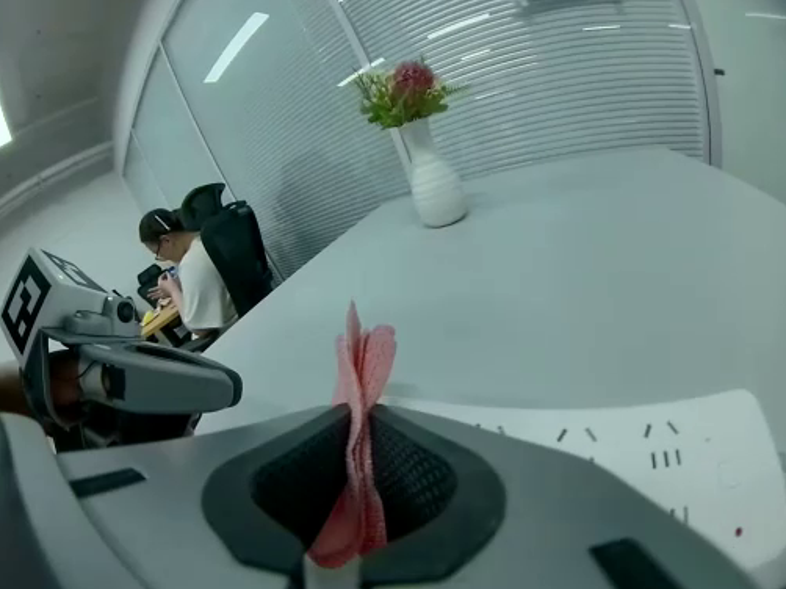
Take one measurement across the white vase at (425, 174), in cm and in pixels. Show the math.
True size ≈ 8.0 cm
Opposite edges: (409, 180), (450, 166)
Apparent size = √((450 - 409)² + (180 - 166)²) = 43 px
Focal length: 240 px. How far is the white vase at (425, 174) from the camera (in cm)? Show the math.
Distance from the camera = focal length · true size / apparent size = 240 · 8.0 / 43 = 44.7 cm
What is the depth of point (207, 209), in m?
0.885
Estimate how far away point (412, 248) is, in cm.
41.5
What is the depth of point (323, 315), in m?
0.340
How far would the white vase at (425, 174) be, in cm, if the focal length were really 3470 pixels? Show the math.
Distance from the camera = focal length · true size / apparent size = 3470 · 8.0 / 43 = 645.6 cm
